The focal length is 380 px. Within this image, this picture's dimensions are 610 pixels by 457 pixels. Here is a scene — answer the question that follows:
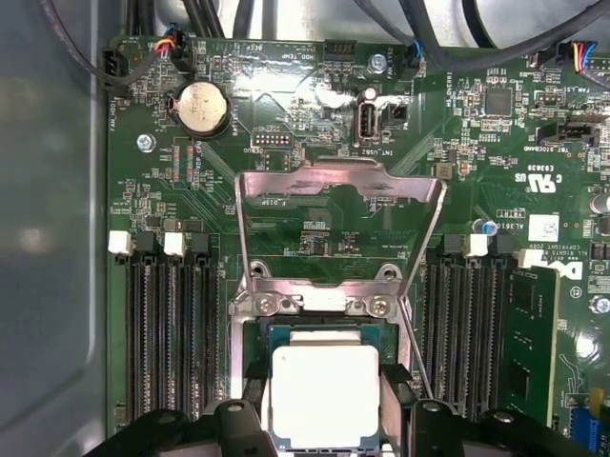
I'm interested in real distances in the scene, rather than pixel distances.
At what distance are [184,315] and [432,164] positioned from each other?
0.123 meters

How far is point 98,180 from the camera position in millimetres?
154

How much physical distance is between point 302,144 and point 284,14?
0.209 feet

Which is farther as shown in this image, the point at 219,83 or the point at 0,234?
the point at 219,83

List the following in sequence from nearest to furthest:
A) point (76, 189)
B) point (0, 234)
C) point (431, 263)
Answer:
point (0, 234) → point (76, 189) → point (431, 263)

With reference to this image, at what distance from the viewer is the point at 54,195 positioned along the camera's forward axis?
0.128m

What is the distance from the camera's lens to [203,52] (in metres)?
0.157

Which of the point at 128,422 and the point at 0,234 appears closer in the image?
the point at 0,234

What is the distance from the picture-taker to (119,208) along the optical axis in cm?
15.8

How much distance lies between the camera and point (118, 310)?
0.158m

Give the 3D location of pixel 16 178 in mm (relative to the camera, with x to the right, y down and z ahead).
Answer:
(-85, -16, 110)

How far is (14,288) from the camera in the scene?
0.363 feet

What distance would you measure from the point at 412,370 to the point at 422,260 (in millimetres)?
48

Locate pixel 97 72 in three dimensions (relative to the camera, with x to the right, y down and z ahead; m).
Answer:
(-0.075, -0.058, 0.135)

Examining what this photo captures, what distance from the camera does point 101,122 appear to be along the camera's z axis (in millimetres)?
154

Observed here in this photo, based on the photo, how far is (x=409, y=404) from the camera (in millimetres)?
110

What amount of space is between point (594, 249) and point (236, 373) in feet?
0.540

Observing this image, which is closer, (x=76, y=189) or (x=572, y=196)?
(x=76, y=189)

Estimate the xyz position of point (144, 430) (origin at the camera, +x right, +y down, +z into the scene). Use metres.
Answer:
(-0.040, 0.049, 0.093)

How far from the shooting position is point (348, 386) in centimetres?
14.7

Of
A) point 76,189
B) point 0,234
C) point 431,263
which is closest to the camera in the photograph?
point 0,234

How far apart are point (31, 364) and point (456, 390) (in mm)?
161

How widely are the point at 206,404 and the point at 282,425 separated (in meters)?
0.036
